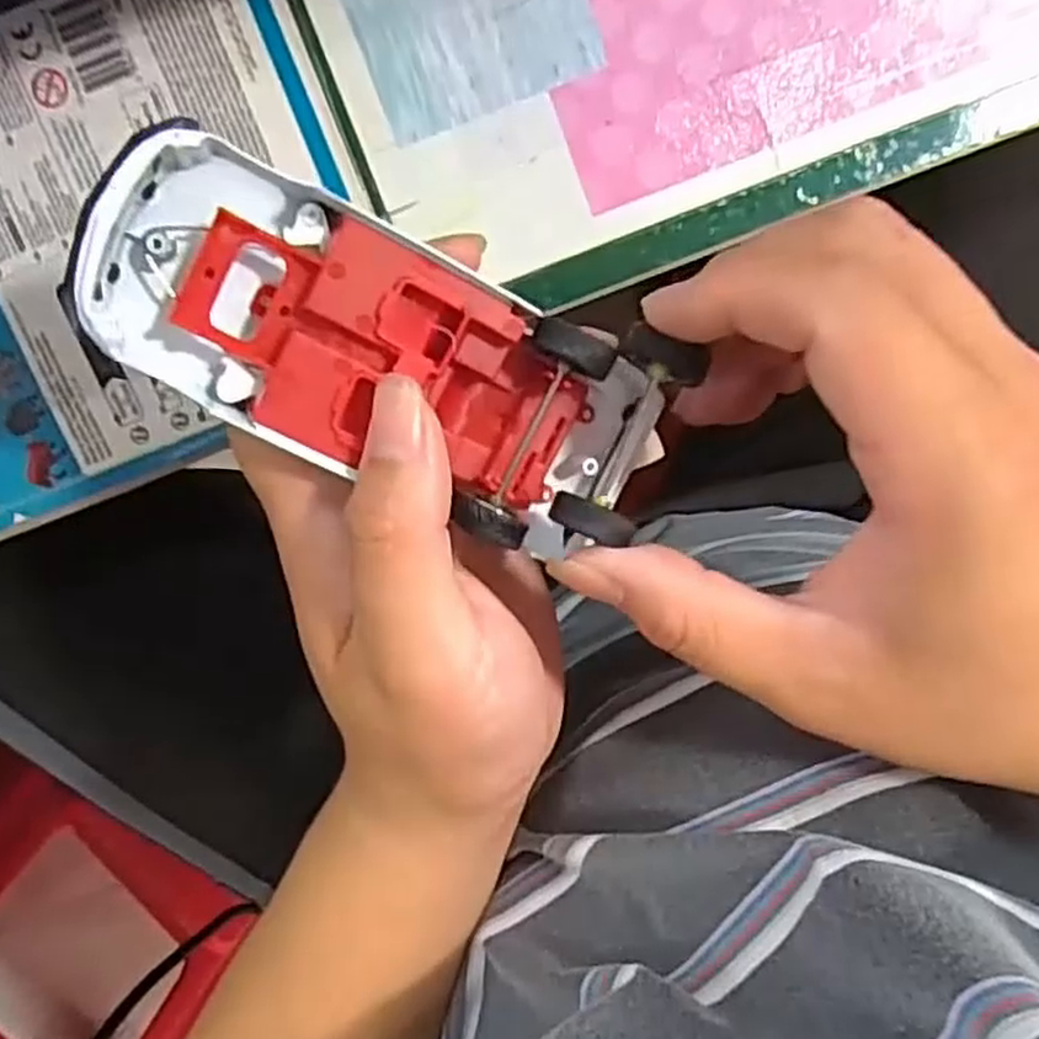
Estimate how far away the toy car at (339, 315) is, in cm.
20.2
